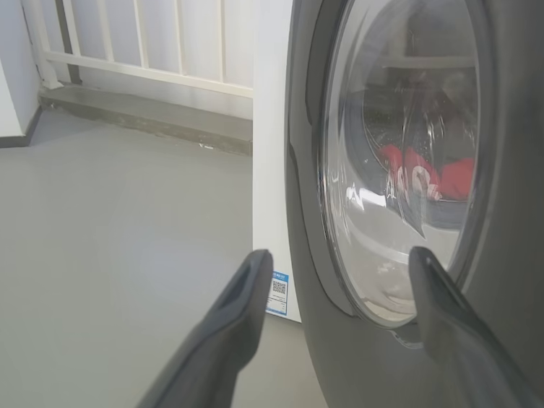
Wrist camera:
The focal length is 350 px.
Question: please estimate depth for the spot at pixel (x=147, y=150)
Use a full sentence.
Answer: The distance from the camera to the spot at pixel (x=147, y=150) is 156.8 centimeters.

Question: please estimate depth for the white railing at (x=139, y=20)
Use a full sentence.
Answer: The distance from the camera to the white railing at (x=139, y=20) is 155.6 centimeters.

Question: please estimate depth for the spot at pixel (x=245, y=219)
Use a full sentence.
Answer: The distance from the camera to the spot at pixel (x=245, y=219) is 112.4 centimeters.

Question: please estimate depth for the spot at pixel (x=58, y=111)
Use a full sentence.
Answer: The distance from the camera to the spot at pixel (x=58, y=111) is 191.7 centimeters.

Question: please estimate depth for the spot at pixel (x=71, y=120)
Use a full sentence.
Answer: The distance from the camera to the spot at pixel (x=71, y=120) is 184.7 centimeters.

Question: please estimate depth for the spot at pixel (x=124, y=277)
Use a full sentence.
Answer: The distance from the camera to the spot at pixel (x=124, y=277) is 88.3 centimeters.

